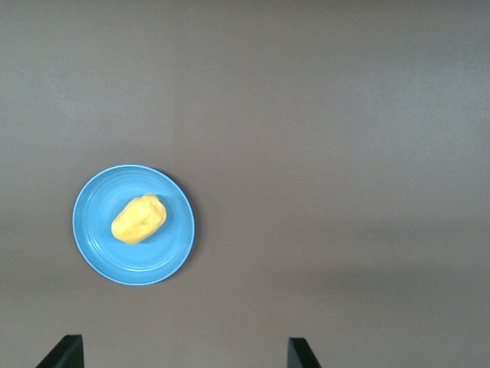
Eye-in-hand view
Q: Gripper needs to face the yellow potato. What's the shift across and up/down? Round it.
A: 9 cm left; 2 cm up
Q: Which way should I jog the tool to line it up with the light-blue plate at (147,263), left or right?
A: Left
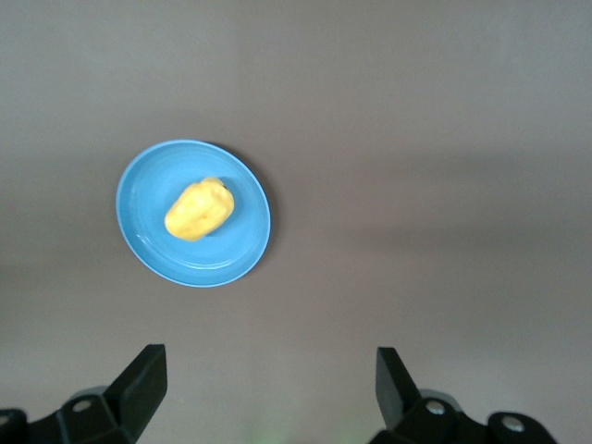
Q: Gripper needs to face the yellow potato. What's the shift across and up/down? Round it.
A: 10 cm left; 5 cm up
Q: Which way should I jog the tool to line it up with the light-blue plate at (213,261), left or right?
A: Left
